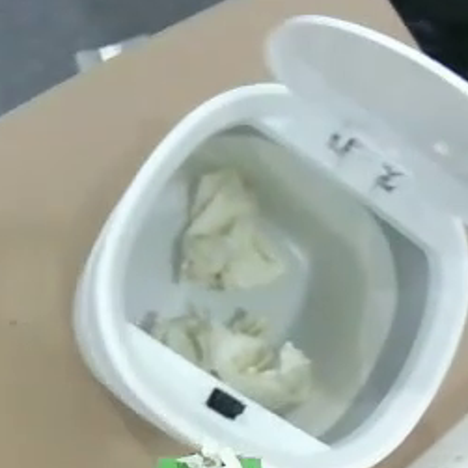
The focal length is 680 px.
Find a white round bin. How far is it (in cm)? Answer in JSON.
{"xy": [381, 317], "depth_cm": 30.7}
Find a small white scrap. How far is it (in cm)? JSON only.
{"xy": [228, 252], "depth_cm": 34.4}
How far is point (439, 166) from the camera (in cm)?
19.7
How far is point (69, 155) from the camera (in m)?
0.348
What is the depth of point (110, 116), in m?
0.356
